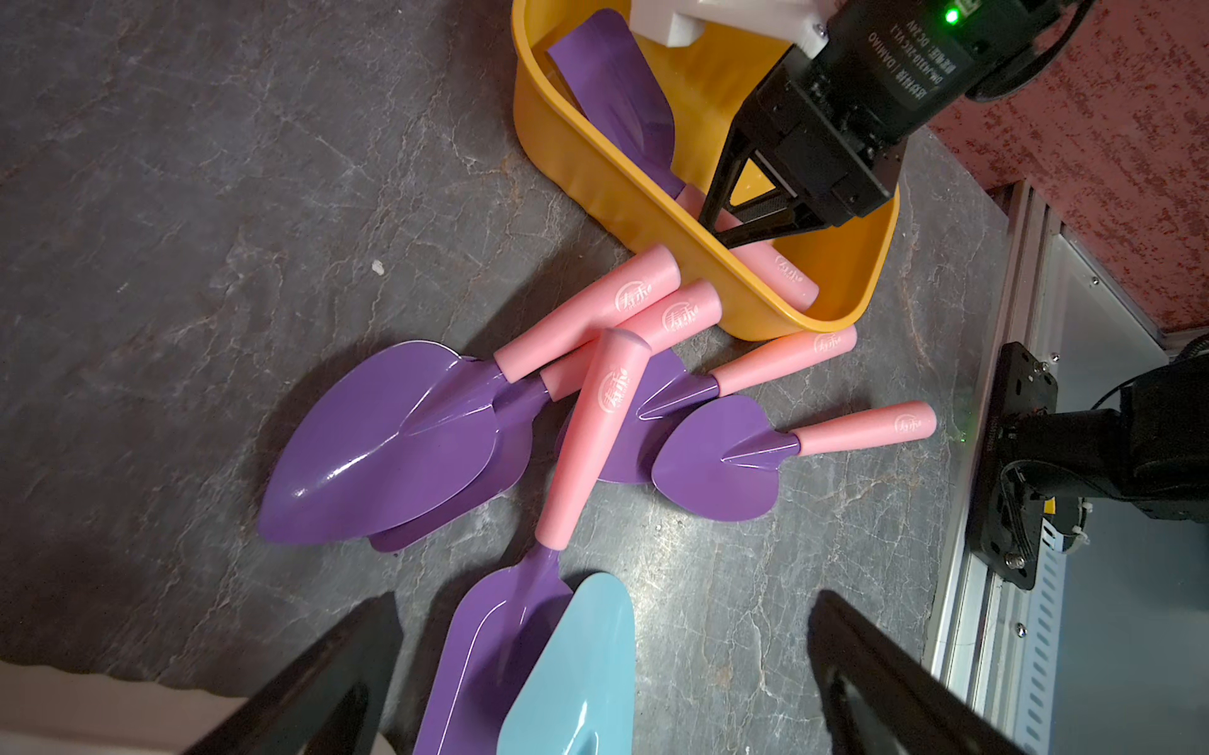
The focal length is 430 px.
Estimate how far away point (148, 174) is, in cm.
19.0
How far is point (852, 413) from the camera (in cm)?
29.5
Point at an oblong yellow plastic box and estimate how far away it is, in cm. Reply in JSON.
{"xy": [707, 74], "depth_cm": 30.5}
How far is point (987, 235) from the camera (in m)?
0.437
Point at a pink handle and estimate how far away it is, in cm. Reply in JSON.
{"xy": [644, 279], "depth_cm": 21.4}
